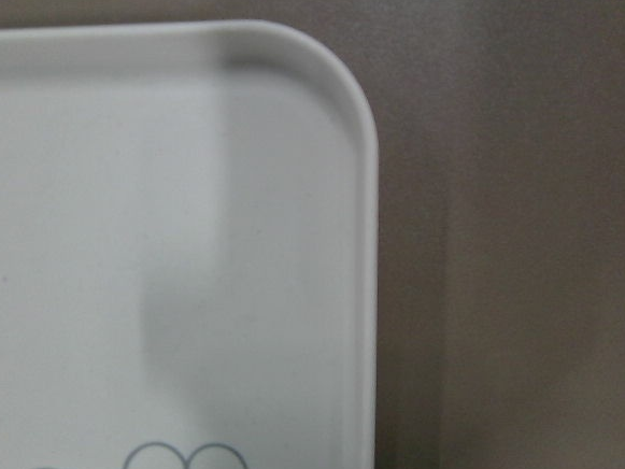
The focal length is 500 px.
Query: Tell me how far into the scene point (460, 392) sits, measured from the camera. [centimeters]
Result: That's 14.7 centimeters.
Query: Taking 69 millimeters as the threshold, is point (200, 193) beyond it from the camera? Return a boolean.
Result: True
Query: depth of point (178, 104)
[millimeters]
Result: Maybe 147 millimeters.
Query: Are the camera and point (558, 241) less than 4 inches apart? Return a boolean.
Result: False
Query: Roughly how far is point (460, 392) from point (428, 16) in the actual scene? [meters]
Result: Estimated: 0.108 meters.
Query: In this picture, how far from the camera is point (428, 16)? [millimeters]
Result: 136 millimeters from the camera.
